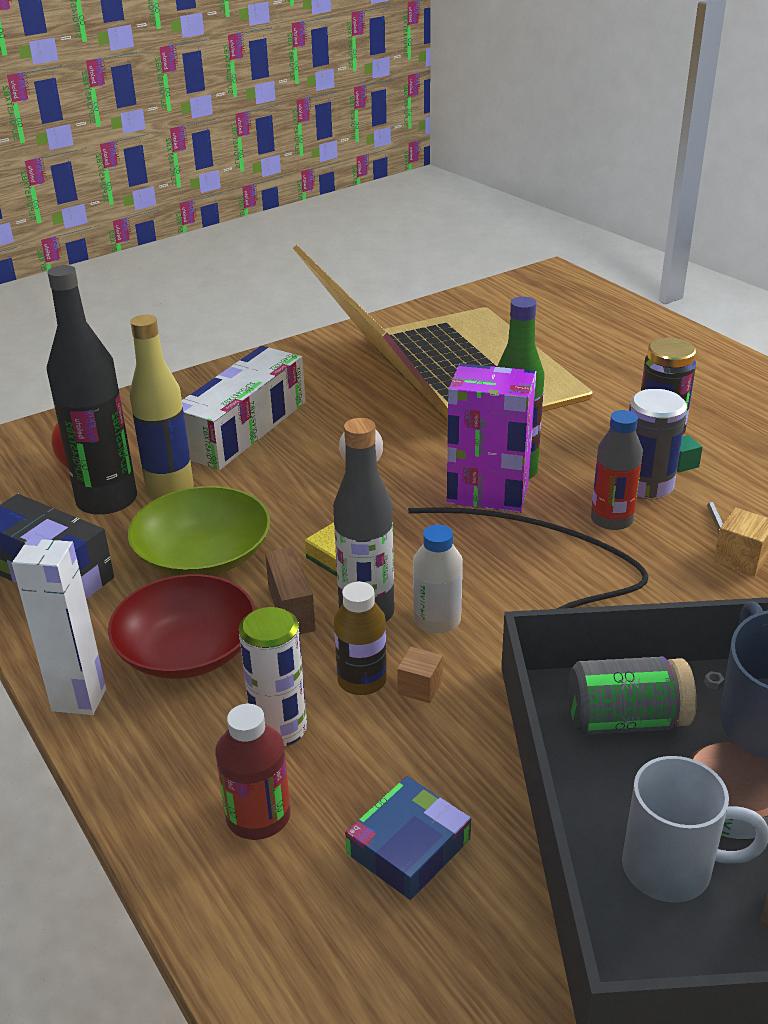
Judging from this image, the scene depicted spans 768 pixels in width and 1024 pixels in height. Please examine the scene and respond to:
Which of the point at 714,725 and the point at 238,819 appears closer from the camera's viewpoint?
the point at 238,819

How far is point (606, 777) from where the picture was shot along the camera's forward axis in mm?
1001

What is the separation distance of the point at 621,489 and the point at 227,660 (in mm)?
496

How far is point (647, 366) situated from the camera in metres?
1.427

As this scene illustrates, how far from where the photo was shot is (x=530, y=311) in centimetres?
128.4

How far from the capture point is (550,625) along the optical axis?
1.084 m

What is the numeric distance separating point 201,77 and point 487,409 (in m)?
3.182

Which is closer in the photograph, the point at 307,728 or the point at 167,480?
the point at 307,728

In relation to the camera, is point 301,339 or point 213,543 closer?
point 213,543

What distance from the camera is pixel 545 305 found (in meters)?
1.822

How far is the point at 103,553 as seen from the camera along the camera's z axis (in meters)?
1.227

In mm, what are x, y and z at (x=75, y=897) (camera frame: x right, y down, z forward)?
(-507, 634, 1826)

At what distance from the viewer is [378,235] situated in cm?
417.8

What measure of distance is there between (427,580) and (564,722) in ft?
0.646

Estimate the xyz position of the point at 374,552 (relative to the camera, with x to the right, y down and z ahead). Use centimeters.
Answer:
(-1.0, 4.1, 112.3)

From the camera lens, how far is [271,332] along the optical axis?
3.523 metres

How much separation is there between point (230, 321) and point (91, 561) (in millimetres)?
2480

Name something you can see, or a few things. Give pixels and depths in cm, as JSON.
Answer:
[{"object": "bowl", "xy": [199, 530], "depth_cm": 132.0}, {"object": "bottle", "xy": [617, 473], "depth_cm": 126.7}]
